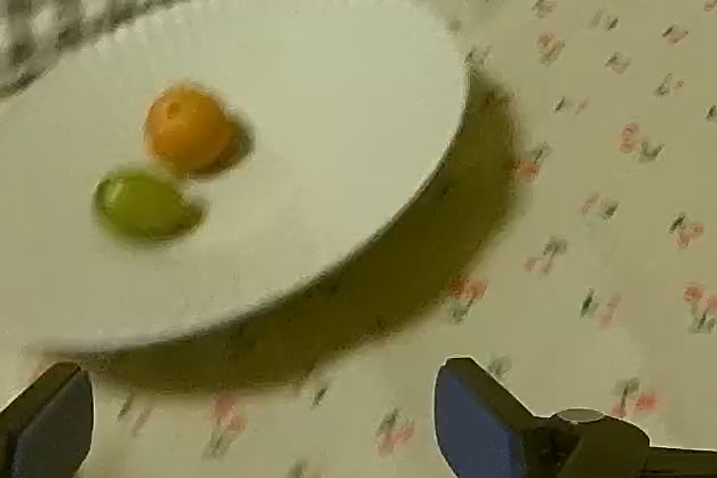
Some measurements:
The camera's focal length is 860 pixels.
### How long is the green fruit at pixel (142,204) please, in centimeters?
4.3 centimeters

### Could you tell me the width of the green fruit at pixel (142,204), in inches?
1.1 inches

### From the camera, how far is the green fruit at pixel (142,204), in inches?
12.9 inches

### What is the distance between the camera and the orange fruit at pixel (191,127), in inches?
13.5 inches

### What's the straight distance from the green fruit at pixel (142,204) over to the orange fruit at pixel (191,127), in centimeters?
3.8 centimeters

